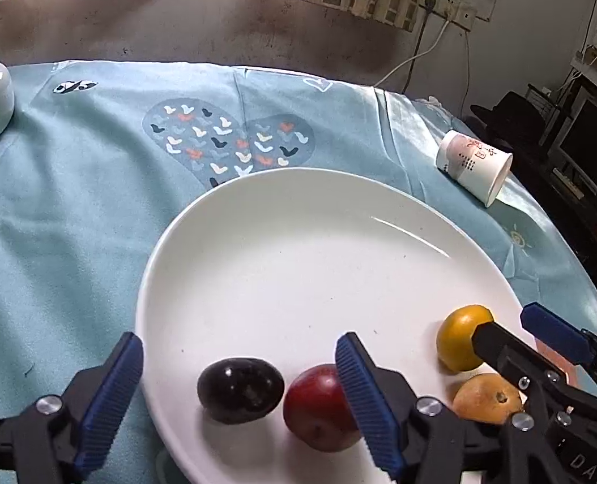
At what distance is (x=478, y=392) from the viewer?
6.28 inches

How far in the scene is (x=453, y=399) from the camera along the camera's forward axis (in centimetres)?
17.4

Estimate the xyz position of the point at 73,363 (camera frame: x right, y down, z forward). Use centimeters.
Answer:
(-10.7, 6.1, 13.7)

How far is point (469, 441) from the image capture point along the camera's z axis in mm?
69

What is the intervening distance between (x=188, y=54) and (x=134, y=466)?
37.06 inches

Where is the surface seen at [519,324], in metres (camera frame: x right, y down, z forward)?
(0.166, 0.059, 0.215)

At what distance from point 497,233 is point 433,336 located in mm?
189

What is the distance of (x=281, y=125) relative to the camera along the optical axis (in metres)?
0.350

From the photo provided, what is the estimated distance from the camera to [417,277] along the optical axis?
0.250 m

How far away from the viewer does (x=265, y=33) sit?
82.1cm

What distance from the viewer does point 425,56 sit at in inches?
37.93

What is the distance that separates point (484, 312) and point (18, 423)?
0.226m

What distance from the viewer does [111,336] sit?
154 mm

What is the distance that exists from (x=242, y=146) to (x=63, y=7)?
0.779 m

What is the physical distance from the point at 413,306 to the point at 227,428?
5.87 inches

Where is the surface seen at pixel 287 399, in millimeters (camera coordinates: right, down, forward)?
(-3, 66, 135)

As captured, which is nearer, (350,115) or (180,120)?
(180,120)

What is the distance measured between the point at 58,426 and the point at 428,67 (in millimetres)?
1230

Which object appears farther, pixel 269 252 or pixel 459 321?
pixel 269 252

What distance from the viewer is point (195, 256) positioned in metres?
0.186

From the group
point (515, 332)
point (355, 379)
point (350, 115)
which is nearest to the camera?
point (355, 379)

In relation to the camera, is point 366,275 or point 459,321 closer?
point 459,321

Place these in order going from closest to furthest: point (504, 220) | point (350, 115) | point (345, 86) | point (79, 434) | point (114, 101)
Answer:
point (79, 434), point (114, 101), point (504, 220), point (350, 115), point (345, 86)
